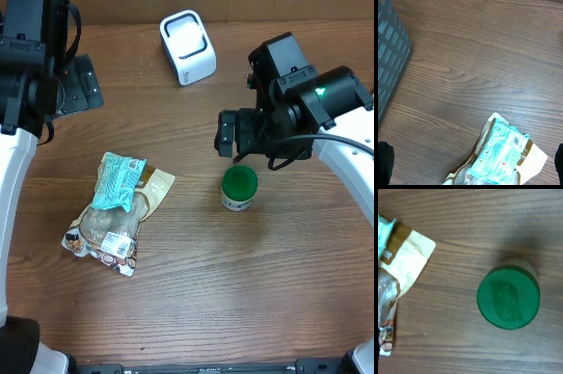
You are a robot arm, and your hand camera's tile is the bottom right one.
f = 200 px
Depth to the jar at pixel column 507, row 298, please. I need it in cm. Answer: about 20.0 cm
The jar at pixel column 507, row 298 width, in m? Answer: about 0.063 m
